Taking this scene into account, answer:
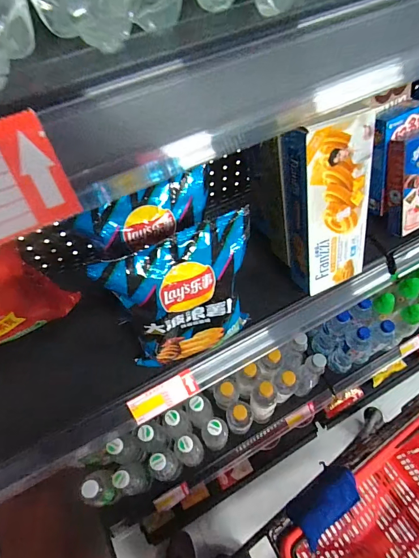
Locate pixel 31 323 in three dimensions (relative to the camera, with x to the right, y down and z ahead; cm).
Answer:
(-23.4, 5.9, 46.2)

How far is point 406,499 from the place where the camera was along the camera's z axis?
83.9 cm

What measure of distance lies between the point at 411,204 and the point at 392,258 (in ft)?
0.283

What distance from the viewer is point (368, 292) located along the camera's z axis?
0.561 meters

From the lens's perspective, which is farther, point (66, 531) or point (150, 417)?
point (66, 531)

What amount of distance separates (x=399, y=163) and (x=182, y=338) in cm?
39.5

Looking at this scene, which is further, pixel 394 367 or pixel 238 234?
pixel 394 367

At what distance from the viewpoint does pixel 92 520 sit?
93.2 centimetres

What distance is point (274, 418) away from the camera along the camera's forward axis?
92.6 centimetres

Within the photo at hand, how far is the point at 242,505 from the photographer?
121.4 centimetres

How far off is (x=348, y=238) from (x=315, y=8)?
0.345 meters

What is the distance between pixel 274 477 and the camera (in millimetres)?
1223

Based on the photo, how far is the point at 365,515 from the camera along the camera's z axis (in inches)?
31.77

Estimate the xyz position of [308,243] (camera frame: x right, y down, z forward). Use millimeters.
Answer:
(126, -46, 447)

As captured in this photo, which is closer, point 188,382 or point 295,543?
point 188,382

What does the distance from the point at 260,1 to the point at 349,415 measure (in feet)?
4.427

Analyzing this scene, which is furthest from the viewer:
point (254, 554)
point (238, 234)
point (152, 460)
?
point (254, 554)

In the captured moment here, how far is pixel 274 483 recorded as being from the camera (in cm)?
122.0

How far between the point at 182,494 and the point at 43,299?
26.79 inches

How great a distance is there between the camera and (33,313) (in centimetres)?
45.1

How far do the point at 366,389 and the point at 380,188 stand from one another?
0.940m

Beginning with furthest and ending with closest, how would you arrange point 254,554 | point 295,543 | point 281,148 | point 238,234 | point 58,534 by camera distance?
point 254,554, point 58,534, point 295,543, point 281,148, point 238,234

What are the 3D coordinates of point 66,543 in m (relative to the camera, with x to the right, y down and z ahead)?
(-0.355, 0.655, 0.872)
